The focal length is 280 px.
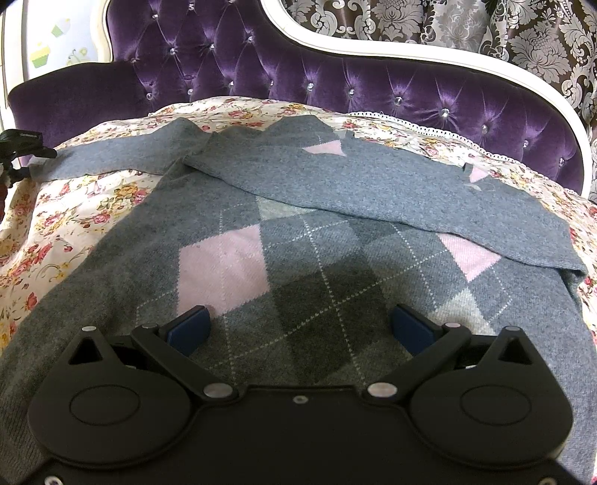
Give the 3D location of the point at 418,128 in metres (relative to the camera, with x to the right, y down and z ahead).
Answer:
(0.213, -0.212, 0.441)

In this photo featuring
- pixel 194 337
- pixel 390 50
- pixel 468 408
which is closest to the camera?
pixel 468 408

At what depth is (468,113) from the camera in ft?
1.319

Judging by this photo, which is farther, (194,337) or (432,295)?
(432,295)

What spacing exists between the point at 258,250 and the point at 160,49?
0.630 m

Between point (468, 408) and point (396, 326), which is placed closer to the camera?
point (468, 408)

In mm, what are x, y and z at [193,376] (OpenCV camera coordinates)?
(-27, 32, 60)

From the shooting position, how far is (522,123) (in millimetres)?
358

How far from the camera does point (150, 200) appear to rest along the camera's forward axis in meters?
0.210

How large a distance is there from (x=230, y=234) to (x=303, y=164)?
0.116 metres

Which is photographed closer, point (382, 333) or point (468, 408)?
point (468, 408)

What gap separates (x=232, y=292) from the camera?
14.3cm

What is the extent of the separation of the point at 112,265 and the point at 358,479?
179mm

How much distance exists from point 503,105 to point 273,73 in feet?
1.547

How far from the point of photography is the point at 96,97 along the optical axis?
415 millimetres

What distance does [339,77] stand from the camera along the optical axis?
48.3 cm

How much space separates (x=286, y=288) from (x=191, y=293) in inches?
2.03

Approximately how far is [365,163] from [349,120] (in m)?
0.168

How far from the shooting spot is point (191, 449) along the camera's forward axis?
0.125 feet

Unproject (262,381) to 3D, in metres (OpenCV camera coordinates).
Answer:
(-0.016, 0.057, 0.107)

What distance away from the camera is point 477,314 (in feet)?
0.415

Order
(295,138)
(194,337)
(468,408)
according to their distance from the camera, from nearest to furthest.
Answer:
(468,408) < (194,337) < (295,138)

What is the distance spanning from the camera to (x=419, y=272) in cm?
15.1
